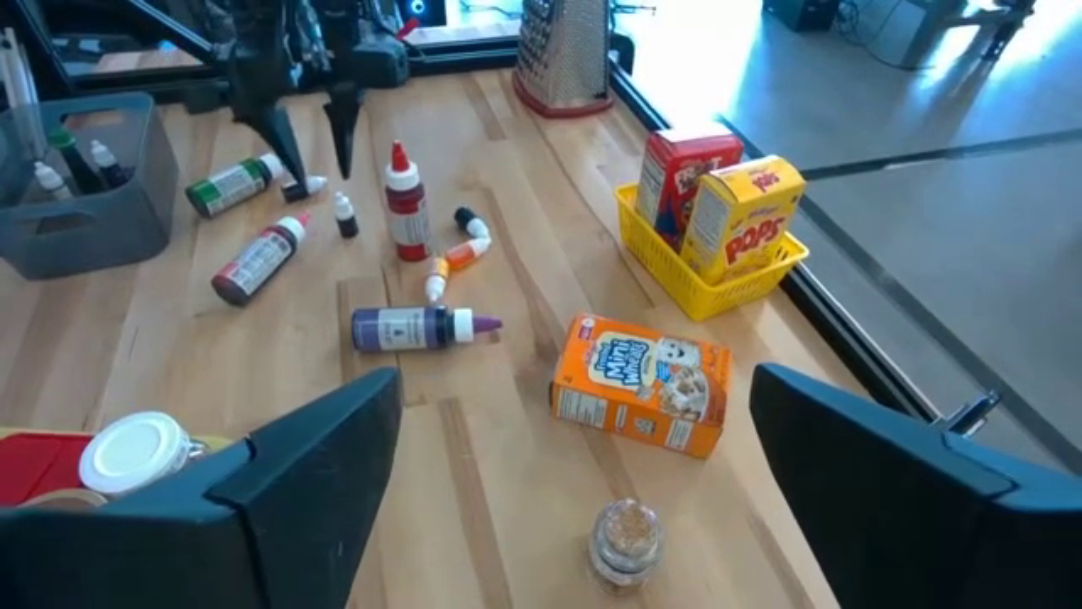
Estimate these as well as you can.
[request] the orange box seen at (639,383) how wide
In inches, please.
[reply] About 3.2 in across.
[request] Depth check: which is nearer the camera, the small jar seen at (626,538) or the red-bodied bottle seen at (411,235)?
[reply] Should be the small jar.
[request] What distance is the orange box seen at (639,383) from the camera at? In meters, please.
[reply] Approximately 0.391 m.
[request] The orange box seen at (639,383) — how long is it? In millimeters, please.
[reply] That's around 120 mm.
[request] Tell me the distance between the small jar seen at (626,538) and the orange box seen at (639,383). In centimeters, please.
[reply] They're about 11.7 cm apart.
